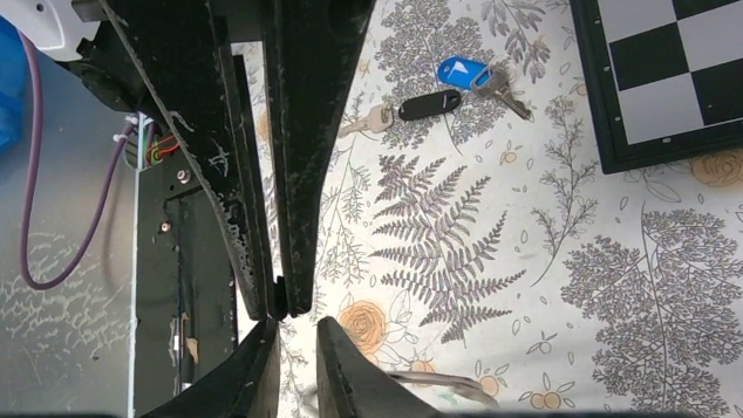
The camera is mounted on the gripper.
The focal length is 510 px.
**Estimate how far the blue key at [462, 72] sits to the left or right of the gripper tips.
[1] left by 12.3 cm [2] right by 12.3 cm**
2

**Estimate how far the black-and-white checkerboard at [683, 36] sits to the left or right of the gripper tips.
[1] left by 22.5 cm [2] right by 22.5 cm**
2

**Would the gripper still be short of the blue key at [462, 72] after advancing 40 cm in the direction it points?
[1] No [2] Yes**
1

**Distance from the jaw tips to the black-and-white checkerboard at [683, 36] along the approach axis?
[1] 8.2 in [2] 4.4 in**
1

